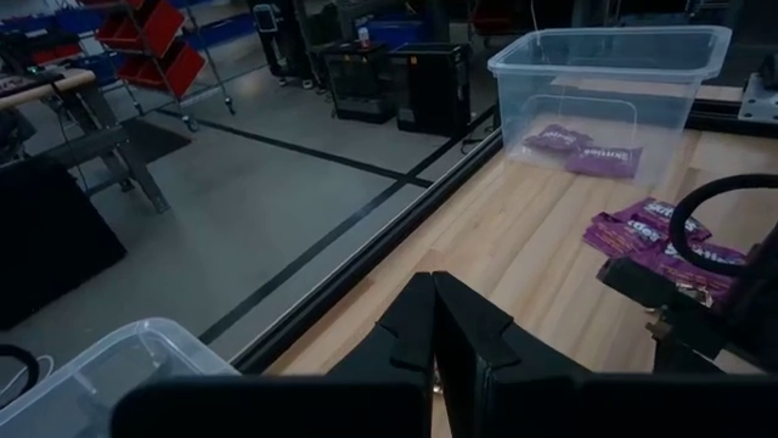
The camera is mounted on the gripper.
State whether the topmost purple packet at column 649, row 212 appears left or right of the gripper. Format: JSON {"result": "right"}
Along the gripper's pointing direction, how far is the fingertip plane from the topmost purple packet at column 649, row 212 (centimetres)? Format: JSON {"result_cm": 32.1}
